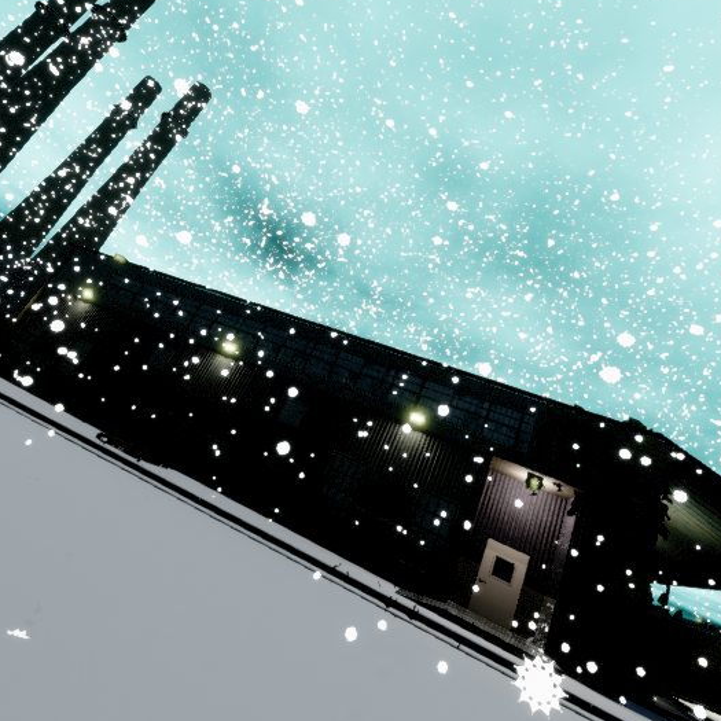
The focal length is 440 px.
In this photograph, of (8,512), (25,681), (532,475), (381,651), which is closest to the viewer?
(25,681)

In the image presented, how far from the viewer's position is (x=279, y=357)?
64.0 feet

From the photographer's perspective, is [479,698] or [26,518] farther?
[479,698]

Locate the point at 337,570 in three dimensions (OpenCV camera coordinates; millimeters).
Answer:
(-616, 5572, 12130)

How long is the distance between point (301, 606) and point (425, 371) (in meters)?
11.2

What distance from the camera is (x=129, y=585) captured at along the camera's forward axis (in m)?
5.12

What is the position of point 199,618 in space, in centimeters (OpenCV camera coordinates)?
(-180, 288, 515)

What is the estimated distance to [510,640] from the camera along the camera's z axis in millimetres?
12853

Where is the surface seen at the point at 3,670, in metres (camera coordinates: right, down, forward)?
(-2.20, 1.91, 2.86)

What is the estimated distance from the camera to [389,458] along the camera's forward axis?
16.7 metres

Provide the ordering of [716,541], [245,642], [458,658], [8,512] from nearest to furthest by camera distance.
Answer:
[245,642]
[8,512]
[458,658]
[716,541]

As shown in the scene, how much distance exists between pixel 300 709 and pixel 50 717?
89.4 inches

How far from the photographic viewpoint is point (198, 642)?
4539 millimetres

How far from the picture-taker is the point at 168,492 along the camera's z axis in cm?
1308

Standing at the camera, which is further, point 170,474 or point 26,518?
point 170,474

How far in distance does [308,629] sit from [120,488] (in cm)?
620

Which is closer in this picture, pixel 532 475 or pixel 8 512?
pixel 8 512

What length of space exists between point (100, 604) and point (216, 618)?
1.51m

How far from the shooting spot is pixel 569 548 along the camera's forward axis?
571 inches

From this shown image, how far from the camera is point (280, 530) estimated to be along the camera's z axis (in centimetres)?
1477

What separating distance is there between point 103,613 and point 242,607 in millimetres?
2434

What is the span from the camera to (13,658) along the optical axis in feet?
9.81

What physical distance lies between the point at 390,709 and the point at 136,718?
10.9 feet
